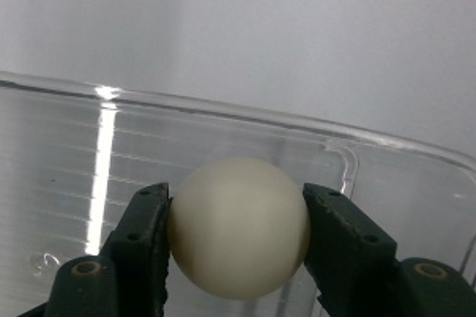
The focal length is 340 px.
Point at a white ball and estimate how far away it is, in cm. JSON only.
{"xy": [237, 210], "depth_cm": 7.6}
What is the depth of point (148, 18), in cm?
13.9
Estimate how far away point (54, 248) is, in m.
0.165
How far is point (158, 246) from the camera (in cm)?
7.8
